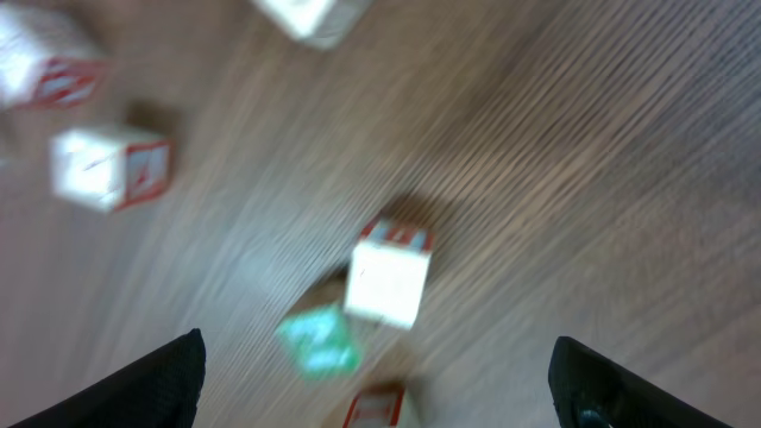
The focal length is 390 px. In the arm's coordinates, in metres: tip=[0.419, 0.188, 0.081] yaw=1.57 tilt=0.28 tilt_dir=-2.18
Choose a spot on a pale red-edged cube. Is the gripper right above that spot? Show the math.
Pale red-edged cube: at (382, 409)
Going straight down, the gripper lands at: (412, 265)
Gap right in the image ~ -0.014 m
Gap up in the image ~ -0.084 m
Image right, in the arm's axes = (cos(yaw), sin(yaw)) = (cos(1.57), sin(1.57)) = (0.001, 1.000)
Image up, in the arm's axes = (-sin(yaw), cos(yaw)) = (-1.000, 0.001)
Move = gap right * image right + gap up * image up = -0.014 * (0.001, 1.000) + (-0.084) * (-1.000, 0.001) = (0.084, -0.014) m
Target = tip + move = (0.419, 0.188) + (0.084, -0.014) = (0.503, 0.174) m
Distance to move = sqrt(0.084**2 + (-0.014)**2) = 0.085 m
Lined up (within 0.02 m)? 0.085 >= 0.02, so no
